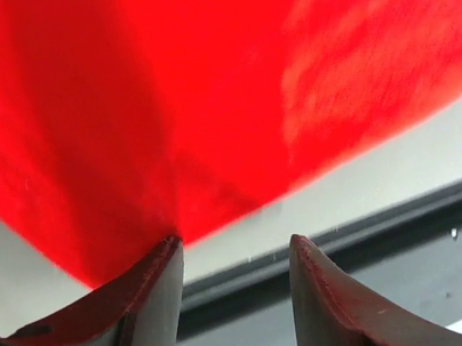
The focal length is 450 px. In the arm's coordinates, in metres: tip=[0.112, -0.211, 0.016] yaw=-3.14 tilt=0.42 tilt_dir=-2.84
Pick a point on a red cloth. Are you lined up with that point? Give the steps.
Red cloth: pixel (127, 79)
Going straight down, the gripper lands at: (225, 228)
Gap right in the picture ≈ -0.024 m
Gap up in the picture ≈ 0.063 m
Picture right, in the arm's axes = (cos(yaw), sin(yaw)) = (cos(-3.14), sin(-3.14)) = (-1.000, -0.002)
Picture up, in the arm's axes = (-sin(yaw), cos(yaw)) = (0.002, -1.000)
Move = gap right × picture right + gap up × picture up = -0.024 × (-1.000, -0.002) + 0.063 × (0.002, -1.000) = (0.024, -0.063) m
New position = tip + move = (0.112, -0.211) + (0.024, -0.063) = (0.136, -0.274) m
Length of the move = √(0.024² + (-0.063)²) = 0.067 m
Lined up (within 0.02 m)? 0.067 ≥ 0.02, so no
